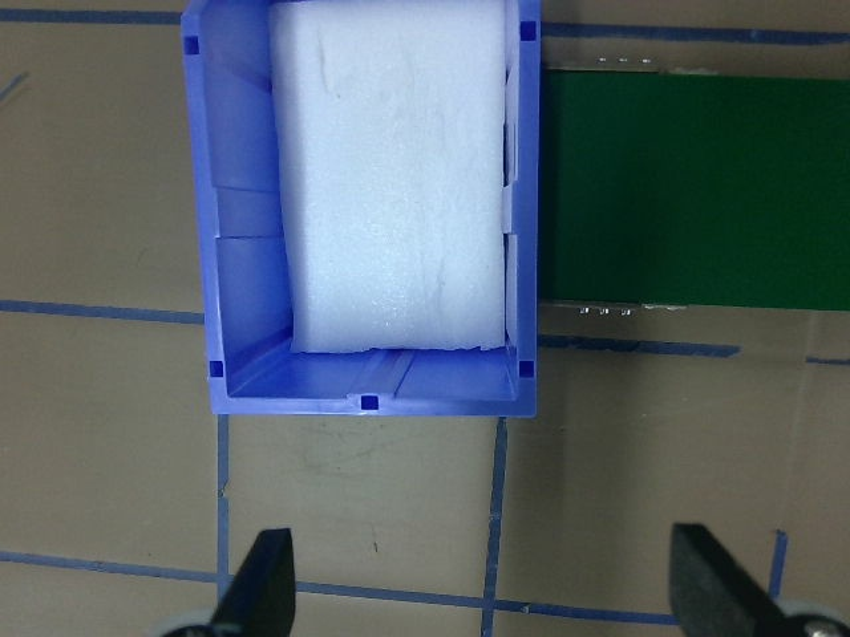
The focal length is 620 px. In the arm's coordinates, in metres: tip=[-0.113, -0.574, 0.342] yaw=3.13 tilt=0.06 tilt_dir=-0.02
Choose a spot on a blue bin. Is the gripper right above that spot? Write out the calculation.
Blue bin: pixel (258, 377)
Where the gripper would land: (474, 348)
Offset right in the picture ~ -0.148 m
Offset up in the picture ~ -0.009 m
Picture right, in the arm's axes = (cos(yaw), sin(yaw)) = (cos(3.13), sin(3.13)) = (-1.000, 0.012)
Picture up, in the arm's axes = (-sin(yaw), cos(yaw)) = (-0.012, -1.000)
Move = offset right * picture right + offset up * picture up = -0.148 * (-1.000, 0.012) + (-0.009) * (-0.012, -1.000) = (0.148, 0.007) m
Target = tip + move = (-0.113, -0.574) + (0.148, 0.007) = (0.035, -0.567) m
Length of the move = sqrt(0.148**2 + 0.007**2) = 0.148 m
Lined up (within 0.02 m)? 0.148 >= 0.02, so no
